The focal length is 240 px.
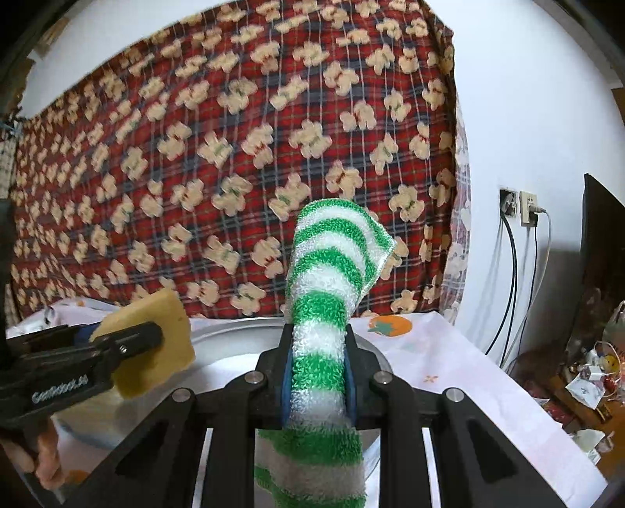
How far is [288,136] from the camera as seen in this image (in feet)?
1.247

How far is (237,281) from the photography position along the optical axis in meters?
0.462

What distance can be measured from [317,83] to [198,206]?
32.8 cm

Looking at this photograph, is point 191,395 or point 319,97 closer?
point 191,395

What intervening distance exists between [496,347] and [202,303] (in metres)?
0.795

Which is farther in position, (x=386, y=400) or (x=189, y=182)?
(x=189, y=182)

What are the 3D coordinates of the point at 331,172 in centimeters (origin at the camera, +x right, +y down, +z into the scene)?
(3.0, -17.5, 40.9)

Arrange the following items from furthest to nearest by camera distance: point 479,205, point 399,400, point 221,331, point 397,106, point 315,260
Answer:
point 479,205, point 397,106, point 221,331, point 315,260, point 399,400

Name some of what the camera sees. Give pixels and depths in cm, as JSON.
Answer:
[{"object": "basin", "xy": [231, 332], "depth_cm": 33.0}, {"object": "green-and-white striped fluffy cloth", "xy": [324, 289], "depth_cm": 11.1}]

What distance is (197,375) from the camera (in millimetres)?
285

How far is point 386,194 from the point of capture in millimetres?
439

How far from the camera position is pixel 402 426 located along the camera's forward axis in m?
0.053

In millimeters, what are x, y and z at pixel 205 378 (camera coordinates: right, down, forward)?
(-151, 150, 281)

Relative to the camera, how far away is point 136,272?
43.3cm

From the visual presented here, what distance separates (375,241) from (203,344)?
10.82 inches

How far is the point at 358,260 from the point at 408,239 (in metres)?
0.371

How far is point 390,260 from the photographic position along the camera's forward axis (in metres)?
0.472

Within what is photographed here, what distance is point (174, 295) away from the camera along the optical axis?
0.159 m
